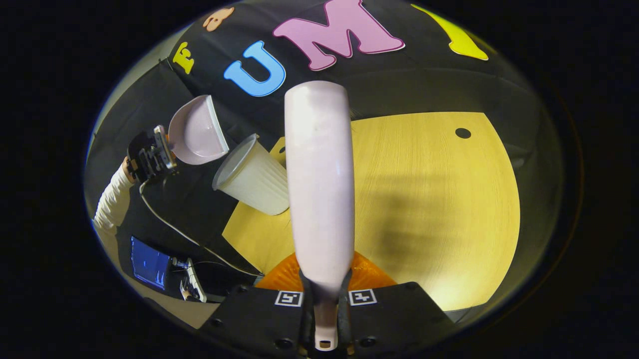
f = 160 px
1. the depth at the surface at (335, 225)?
roughly 3.4 inches
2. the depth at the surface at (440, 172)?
roughly 12.4 inches
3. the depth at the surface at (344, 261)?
roughly 3.6 inches
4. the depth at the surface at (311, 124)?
roughly 3.1 inches
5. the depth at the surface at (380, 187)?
roughly 15.8 inches
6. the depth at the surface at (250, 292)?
roughly 2.6 inches
